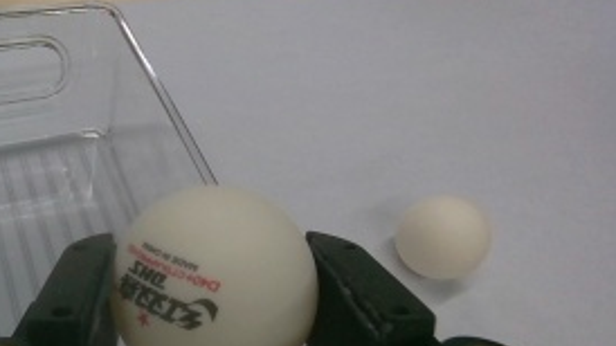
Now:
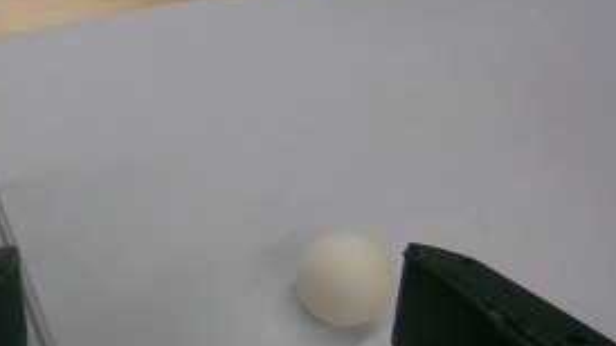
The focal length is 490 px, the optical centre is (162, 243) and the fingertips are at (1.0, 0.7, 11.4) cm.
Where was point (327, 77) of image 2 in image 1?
[413, 66]
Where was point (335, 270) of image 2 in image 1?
[437, 231]
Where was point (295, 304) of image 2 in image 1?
[393, 257]
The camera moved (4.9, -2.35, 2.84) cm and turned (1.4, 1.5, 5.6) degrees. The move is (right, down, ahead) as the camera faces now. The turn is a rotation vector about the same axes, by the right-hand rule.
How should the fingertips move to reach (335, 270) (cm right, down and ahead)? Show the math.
Match in image 1: (437, 231)
Lens distortion: small
Corrected for the turn = (437, 231) rotated by (-1.4, -1.5, -5.6) degrees = (418, 217)
Shift in x = 418 - 335 = 83 px
Pixels from centre = 418 - 162 = 256 px
Depth = (focal length * move right - pixels from centre * move ahead) / shift = (490 * 4.9 - 256 * 2.84) / 83 = (2401 - 727.04) / 83 = 1673.96 / 83 = 20.2 cm
Right of the camera = (x - centre x) * depth / focal length = (335 - 162) * 20.2 / 490 = 7.1 cm
Down from the camera = (y - centre y) * depth / focal length = (270 - 243) * 20.2 / 490 = 1.1 cm
Offset = (right, down, depth) - fingertips = (7.1, 1.1, 20.2) - (1.0, 0.7, 11.4) = (6.1, 0.4, 8.8) cm
Is that point where the fingertips would close? no
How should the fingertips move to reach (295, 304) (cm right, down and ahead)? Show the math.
Match in image 1: (393, 257)
Lens distortion: small
Corrected for the turn = (393, 257) rotated by (-1.4, -1.5, -5.6) degrees = (378, 247)
Shift in x = 378 - 295 = 83 px
Pixels from centre = 378 - 162 = 216 px
Depth = (focal length * move right - pixels from centre * move ahead) / shift = (490 * 4.9 - 216 * 2.84) / 83 = (2401 - 613.44) / 83 = 1787.56 / 83 = 21.5 cm
Right of the camera = (x - centre x) * depth / focal length = (295 - 162) * 21.5 / 490 = 5.8 cm
Down from the camera = (y - centre y) * depth / focal length = (304 - 243) * 21.5 / 490 = 2.7 cm
Offset = (right, down, depth) - fingertips = (5.8, 2.7, 21.5) - (1.0, 0.7, 11.4) = (4.8, 2.0, 10.1) cm
Is that point where the fingertips would close? no
